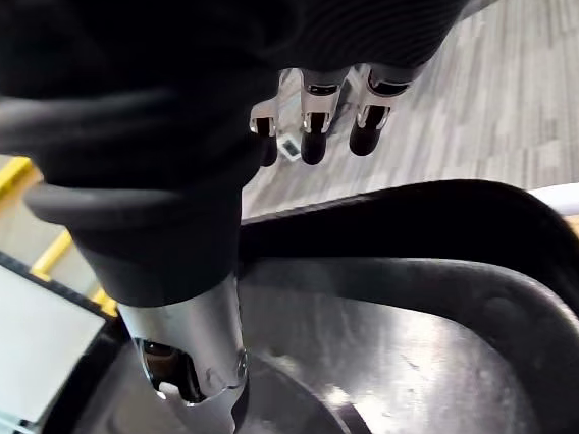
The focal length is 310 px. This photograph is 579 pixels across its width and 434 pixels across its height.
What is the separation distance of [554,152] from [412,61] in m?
0.918

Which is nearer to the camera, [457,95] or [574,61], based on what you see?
[574,61]

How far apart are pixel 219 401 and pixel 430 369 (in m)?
0.109

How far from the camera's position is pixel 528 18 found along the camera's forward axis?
3.653ft

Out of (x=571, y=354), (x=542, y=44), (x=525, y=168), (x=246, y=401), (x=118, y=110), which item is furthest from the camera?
(x=542, y=44)

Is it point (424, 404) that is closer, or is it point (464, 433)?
point (464, 433)

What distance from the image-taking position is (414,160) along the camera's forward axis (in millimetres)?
1057

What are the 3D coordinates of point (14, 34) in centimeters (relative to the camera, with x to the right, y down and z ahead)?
(-3.3, -2.2, 3.6)

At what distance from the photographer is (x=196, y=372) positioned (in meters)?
0.073

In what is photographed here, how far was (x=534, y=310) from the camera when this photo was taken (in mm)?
138

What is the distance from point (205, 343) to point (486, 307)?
0.452 feet

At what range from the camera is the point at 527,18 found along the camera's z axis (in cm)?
111.7

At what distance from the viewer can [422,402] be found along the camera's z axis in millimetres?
141

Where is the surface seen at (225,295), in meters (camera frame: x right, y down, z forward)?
(-0.014, 0.018, 0.068)

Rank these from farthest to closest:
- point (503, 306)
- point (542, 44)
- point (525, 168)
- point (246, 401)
1. point (542, 44)
2. point (525, 168)
3. point (503, 306)
4. point (246, 401)

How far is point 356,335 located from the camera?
17.6 cm

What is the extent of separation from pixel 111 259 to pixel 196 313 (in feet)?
0.065

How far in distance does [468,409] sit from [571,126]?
0.949 meters

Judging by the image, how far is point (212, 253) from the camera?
61 mm

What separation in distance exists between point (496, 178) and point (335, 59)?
3.017 feet

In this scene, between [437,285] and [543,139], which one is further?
[543,139]

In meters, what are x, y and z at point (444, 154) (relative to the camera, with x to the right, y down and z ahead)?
(0.470, -0.191, 0.988)

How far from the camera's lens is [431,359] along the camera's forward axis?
150mm
